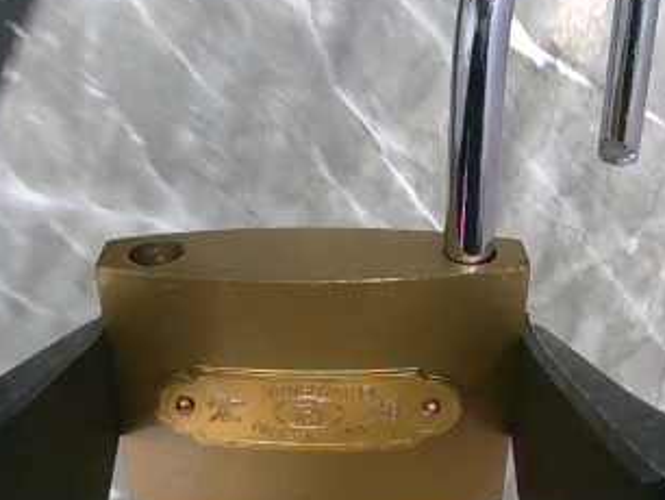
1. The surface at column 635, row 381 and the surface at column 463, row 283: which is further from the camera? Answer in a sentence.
As for the surface at column 635, row 381 and the surface at column 463, row 283, the farther away is the surface at column 635, row 381.
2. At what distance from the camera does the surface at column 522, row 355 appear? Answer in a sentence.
From the lens, the surface at column 522, row 355 is about 5.3 inches away.
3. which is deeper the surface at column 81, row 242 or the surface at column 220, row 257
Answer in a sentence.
Comparing the surface at column 220, row 257 and the surface at column 81, row 242, the more distant object is the surface at column 81, row 242.
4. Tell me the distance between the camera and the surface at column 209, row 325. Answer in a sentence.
The z-distance from the camera to the surface at column 209, row 325 is 5.1 inches.
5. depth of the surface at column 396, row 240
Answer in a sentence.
The distance between the lens and the surface at column 396, row 240 is 5.4 inches.
